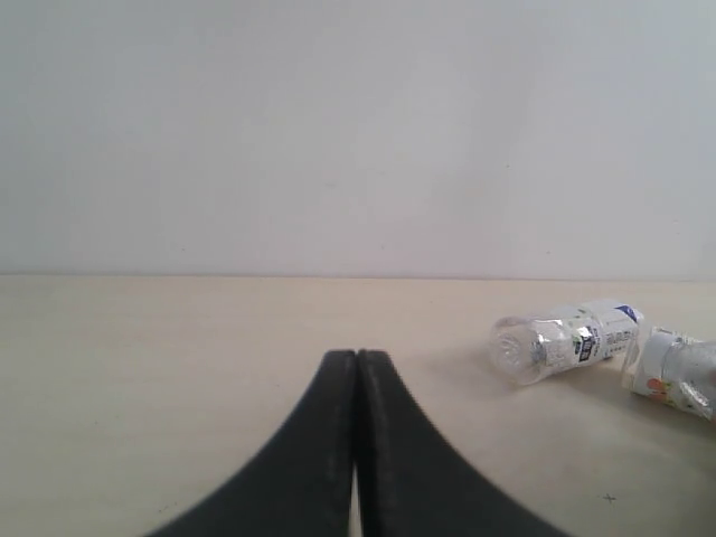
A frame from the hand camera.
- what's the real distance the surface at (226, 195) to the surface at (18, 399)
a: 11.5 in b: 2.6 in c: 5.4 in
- a
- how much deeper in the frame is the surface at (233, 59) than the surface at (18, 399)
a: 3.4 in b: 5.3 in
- b
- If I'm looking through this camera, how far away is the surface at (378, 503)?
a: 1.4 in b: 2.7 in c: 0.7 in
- b
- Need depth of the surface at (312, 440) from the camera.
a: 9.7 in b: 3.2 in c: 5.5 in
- b
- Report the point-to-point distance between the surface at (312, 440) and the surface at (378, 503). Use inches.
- 0.6 in
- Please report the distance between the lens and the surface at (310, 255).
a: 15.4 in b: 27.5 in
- b
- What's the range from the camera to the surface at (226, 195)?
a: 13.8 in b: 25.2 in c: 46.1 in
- b
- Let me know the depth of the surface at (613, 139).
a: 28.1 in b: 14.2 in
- a
